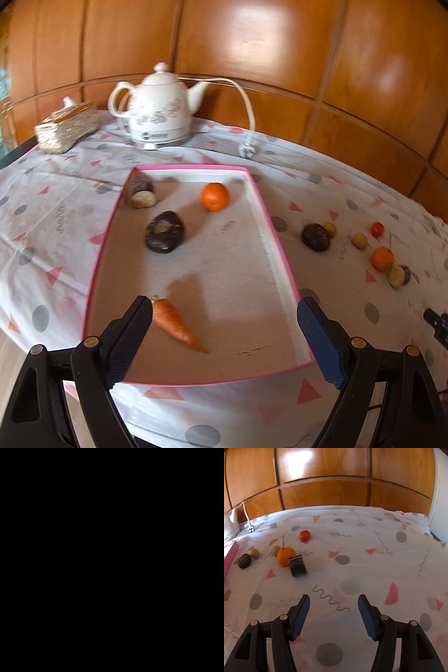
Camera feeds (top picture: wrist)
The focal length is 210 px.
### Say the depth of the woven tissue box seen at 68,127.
15.7 inches

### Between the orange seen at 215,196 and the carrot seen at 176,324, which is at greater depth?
The orange

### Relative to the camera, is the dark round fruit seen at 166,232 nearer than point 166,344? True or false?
False

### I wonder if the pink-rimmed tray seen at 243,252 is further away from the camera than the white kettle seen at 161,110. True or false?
False

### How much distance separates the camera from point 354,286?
9.3 inches

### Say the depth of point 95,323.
5.8 inches

